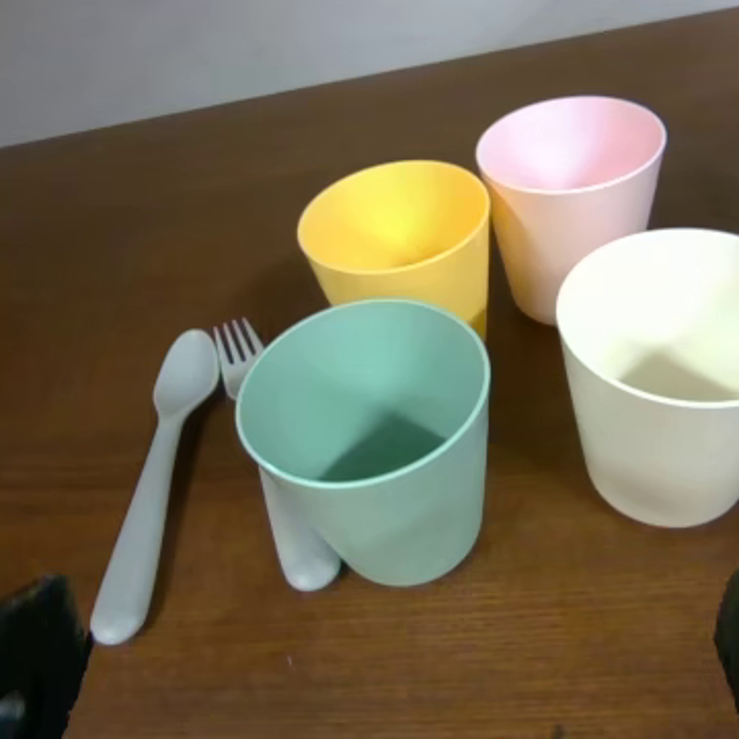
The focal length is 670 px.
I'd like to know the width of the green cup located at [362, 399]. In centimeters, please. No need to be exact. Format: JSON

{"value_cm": 7}

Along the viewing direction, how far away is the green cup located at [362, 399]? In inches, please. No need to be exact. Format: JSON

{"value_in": 10}

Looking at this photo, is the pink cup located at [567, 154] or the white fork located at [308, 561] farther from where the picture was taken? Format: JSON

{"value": "pink cup"}

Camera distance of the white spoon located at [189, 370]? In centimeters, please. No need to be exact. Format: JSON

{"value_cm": 33}

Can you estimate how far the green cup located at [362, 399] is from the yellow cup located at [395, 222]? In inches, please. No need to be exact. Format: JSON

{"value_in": 4}

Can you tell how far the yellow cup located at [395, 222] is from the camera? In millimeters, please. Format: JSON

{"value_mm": 298}

